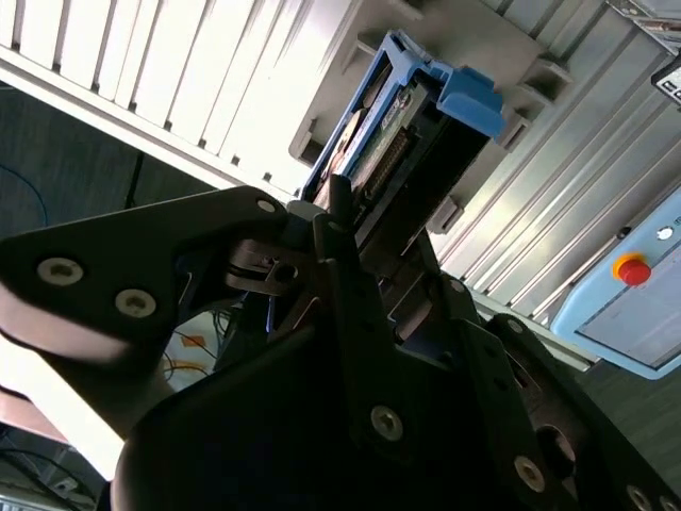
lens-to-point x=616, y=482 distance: 8.2 centimetres.
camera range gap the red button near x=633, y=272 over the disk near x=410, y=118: 33.4 centimetres.
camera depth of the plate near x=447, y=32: 39.0 centimetres.
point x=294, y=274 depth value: 11.5 centimetres.
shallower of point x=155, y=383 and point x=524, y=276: Point x=155, y=383.
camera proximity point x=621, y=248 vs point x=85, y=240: Point x=85, y=240.
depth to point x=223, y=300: 10.6 centimetres.
